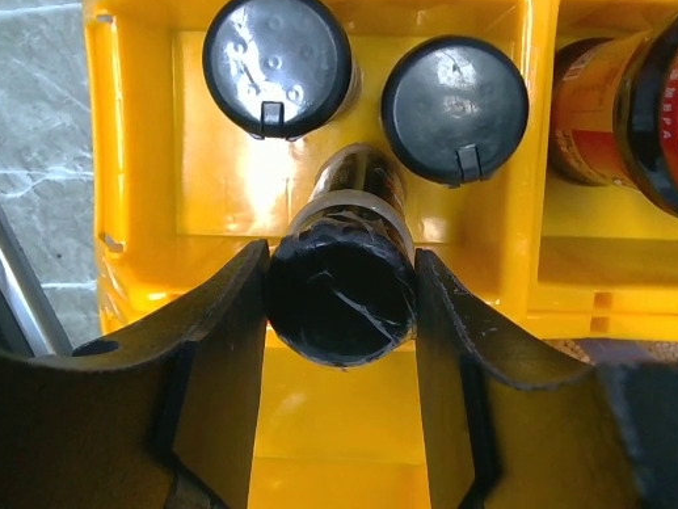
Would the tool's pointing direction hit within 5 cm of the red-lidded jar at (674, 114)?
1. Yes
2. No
2
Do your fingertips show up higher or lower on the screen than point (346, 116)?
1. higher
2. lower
2
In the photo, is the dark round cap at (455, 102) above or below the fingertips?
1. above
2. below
1
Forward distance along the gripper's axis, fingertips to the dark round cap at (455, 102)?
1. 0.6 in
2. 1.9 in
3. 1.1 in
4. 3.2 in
3
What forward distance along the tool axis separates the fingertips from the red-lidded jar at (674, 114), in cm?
1.3 cm.
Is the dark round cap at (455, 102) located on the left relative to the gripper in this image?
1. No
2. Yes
1
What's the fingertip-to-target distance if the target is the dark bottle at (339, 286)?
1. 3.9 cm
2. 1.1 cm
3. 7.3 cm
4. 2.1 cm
4
